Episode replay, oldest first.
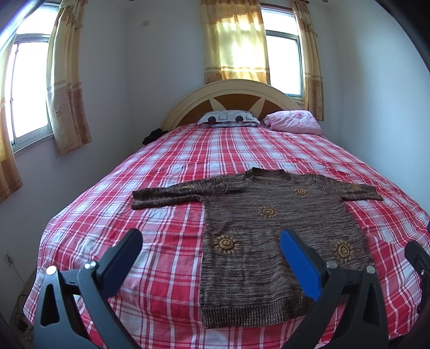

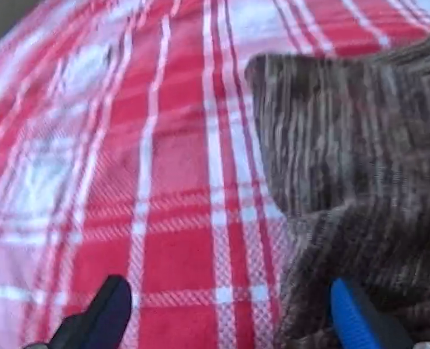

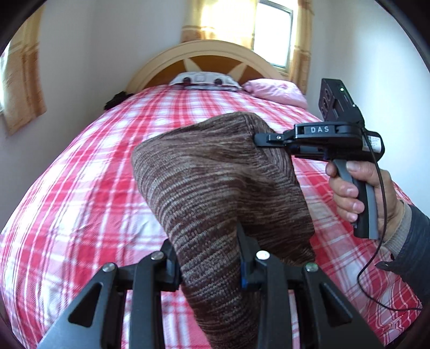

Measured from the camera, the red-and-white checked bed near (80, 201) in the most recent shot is 24.9 centimeters away.
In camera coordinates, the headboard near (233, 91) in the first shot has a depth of 169.6 centimeters.
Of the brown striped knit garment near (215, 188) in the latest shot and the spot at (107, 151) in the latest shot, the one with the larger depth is the spot at (107, 151) in the latest shot.
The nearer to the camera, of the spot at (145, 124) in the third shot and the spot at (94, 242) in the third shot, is the spot at (94, 242) in the third shot.
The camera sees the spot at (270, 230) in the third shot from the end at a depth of 34.9 centimeters.
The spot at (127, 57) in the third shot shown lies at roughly 124.6 centimeters from the camera.
